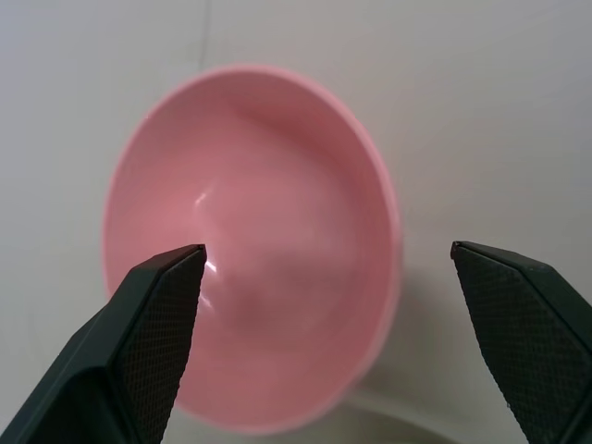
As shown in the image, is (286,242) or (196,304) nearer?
(196,304)

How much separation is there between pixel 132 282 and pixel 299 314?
109 millimetres

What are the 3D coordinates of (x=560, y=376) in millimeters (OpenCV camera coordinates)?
(46, 27, 63)

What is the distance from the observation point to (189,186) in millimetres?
188

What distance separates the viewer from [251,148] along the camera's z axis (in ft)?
0.59

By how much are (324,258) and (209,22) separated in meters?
0.17

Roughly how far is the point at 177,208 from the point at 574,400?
0.562 ft

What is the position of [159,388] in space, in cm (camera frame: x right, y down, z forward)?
(-2.6, 3.2, 7.0)

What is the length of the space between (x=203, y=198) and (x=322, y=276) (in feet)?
0.25

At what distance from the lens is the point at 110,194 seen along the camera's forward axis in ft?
0.56

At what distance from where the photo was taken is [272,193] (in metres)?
0.18

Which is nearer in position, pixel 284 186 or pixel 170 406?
pixel 170 406

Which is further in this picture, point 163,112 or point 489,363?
point 163,112

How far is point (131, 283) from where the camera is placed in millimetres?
72

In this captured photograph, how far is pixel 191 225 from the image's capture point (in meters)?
0.19

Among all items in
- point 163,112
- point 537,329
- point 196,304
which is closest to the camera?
point 537,329

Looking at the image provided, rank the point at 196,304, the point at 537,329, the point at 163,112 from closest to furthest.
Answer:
the point at 537,329
the point at 196,304
the point at 163,112

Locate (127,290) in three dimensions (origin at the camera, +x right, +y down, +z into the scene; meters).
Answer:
(-0.033, 0.013, 0.070)

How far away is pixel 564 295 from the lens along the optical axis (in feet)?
0.22

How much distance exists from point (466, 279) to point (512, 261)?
0.061 ft

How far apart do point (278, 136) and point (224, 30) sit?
9.5 cm

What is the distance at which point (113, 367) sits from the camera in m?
0.06

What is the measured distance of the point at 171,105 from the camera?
0.16 meters
